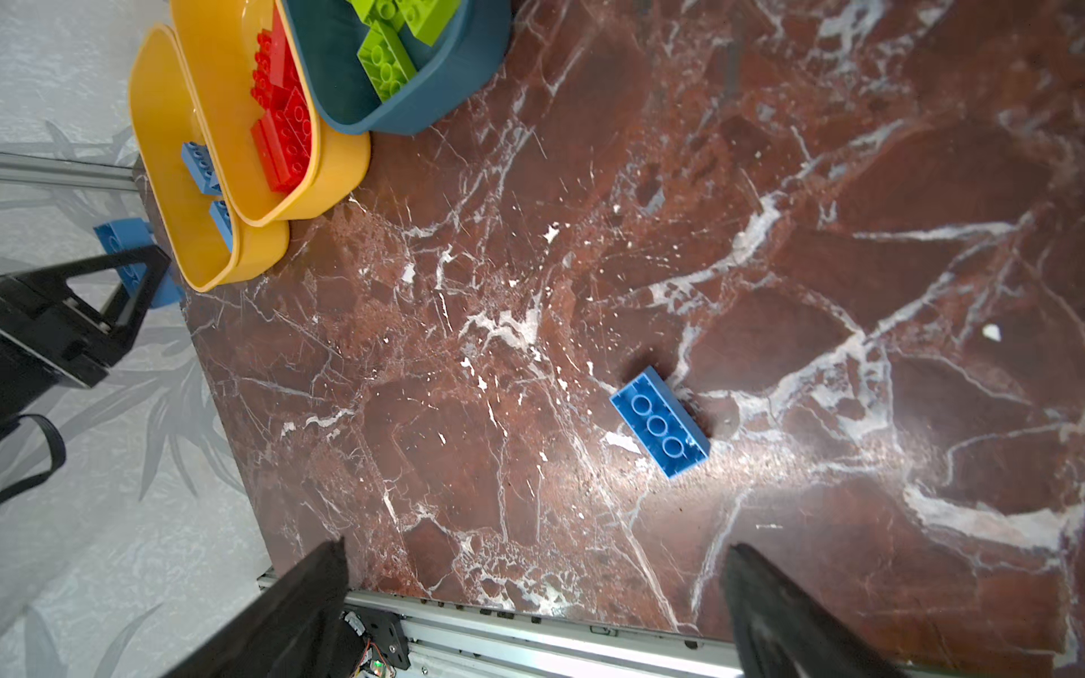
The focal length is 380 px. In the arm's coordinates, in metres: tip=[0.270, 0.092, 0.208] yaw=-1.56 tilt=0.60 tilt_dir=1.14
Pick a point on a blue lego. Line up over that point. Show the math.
Blue lego: at (650, 408)
Going straight down, the gripper lands at: (676, 361)
Gap right in the picture ≈ -0.011 m
Gap up in the picture ≈ -0.027 m
Picture right, in the arm's axes = (cos(yaw), sin(yaw)) = (cos(-1.56), sin(-1.56)) = (0.011, -1.000)
Picture up, in the arm's axes = (-sin(yaw), cos(yaw)) = (1.000, 0.011)
Move = gap right × picture right + gap up × picture up = -0.011 × (0.011, -1.000) + (-0.027) × (1.000, 0.011) = (-0.027, 0.011) m
Target = tip + move = (0.270, 0.092) + (-0.027, 0.011) = (0.243, 0.103) m
Length of the move = √((-0.027)² + 0.011²) = 0.029 m
Lined up already (within 0.02 m)? 0.029 ≥ 0.02, so no
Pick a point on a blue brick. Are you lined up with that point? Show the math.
Blue brick: at (126, 234)
Going straight down, the gripper lands at: (676, 361)
Gap right in the picture ≈ -0.365 m
Gap up in the picture ≈ 0.081 m
Picture right, in the arm's axes = (cos(yaw), sin(yaw)) = (cos(-1.56), sin(-1.56)) = (0.011, -1.000)
Picture up, in the arm's axes = (-sin(yaw), cos(yaw)) = (1.000, 0.011)
Move = gap right × picture right + gap up × picture up = -0.365 × (0.011, -1.000) + 0.081 × (1.000, 0.011) = (0.077, 0.366) m
Target = tip + move = (0.270, 0.092) + (0.077, 0.366) = (0.347, 0.458) m
Length of the move = √(0.077² + 0.366²) = 0.374 m
Lined up (within 0.02 m)? 0.374 ≥ 0.02, so no
